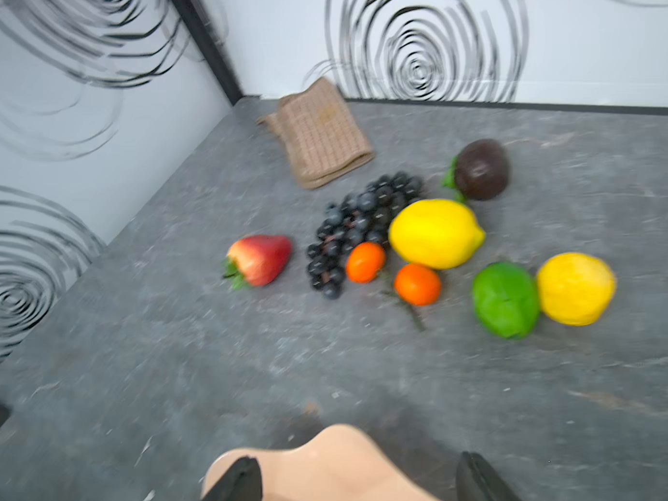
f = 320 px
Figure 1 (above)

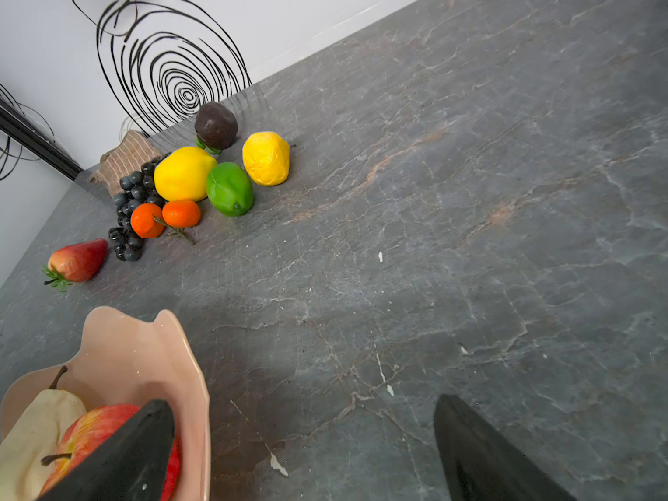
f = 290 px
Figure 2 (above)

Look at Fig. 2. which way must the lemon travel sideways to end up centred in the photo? Right
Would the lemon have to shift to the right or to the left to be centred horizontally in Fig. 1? Left
